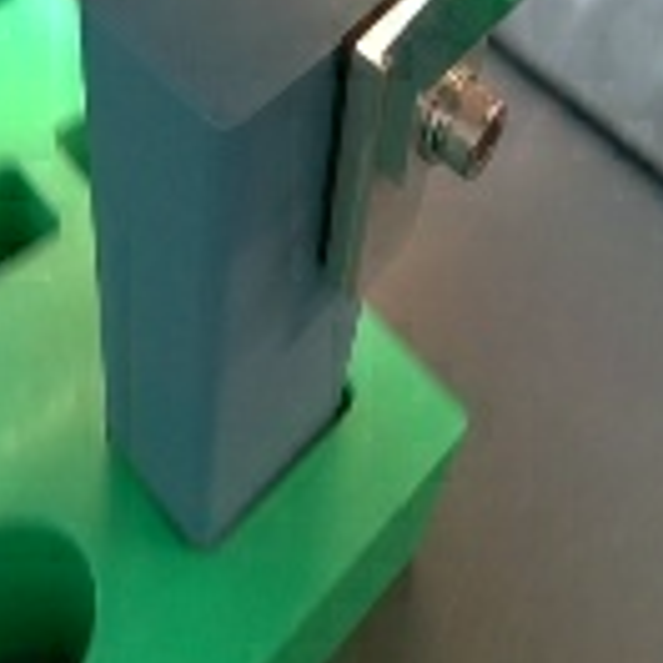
> What's the range from the camera to the spot at pixel x=519, y=444 in centimetres? No need to be exact. Say it as you would aloud.
twenty-six centimetres
> dist the spot at pixel x=620, y=17 to the spot at pixel x=585, y=364 in centimetres? No need to be exact. Say it as you would aloud.
thirteen centimetres
> Which of these is closer to the viewer: the spot at pixel x=278, y=570 or the spot at pixel x=37, y=148?
the spot at pixel x=278, y=570
> What's the camera's distance to the spot at pixel x=610, y=534 in centimetres? No need to be exact. Say it as you would aloud.
twenty-five centimetres
> I need the depth offset of the spot at pixel x=620, y=17 relative to the spot at pixel x=303, y=539, please. [centimetres] No need to be exact. Say it as you would aloud.
eighteen centimetres
> how far away is the spot at pixel x=585, y=364 from the camera in this shot
[centimetres] No need to be exact. Say it as you would aloud.
twenty-eight centimetres
